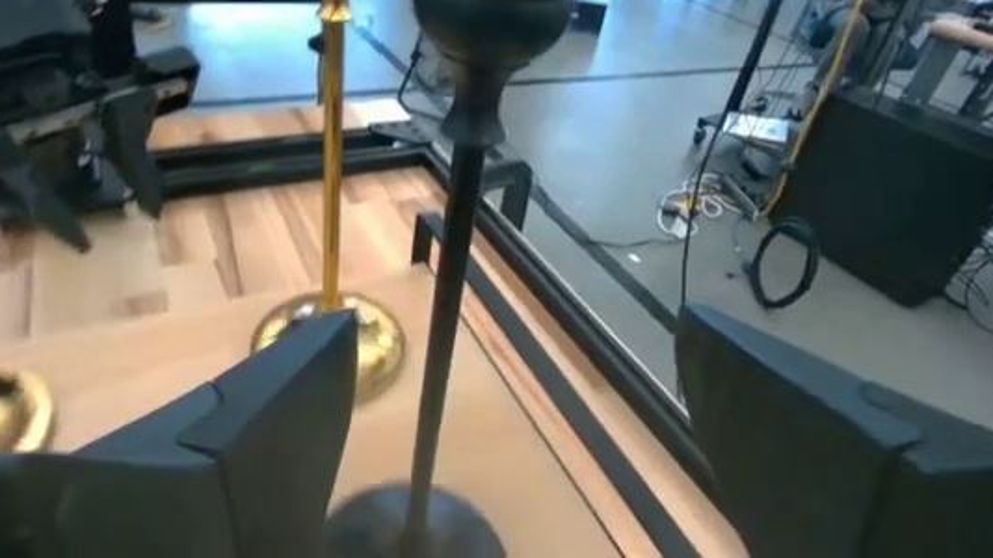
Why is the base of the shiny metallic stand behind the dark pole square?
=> The base of that stand isn't square; it is round.
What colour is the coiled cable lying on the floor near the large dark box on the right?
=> The coiled cable is black.
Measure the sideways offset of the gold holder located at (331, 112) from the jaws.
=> left 5.6 cm
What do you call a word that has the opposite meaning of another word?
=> A word with the opposite meaning of another is called an antonym.
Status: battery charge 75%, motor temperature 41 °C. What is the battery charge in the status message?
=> 75%
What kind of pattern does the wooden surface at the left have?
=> Light and dark wood-grain strips
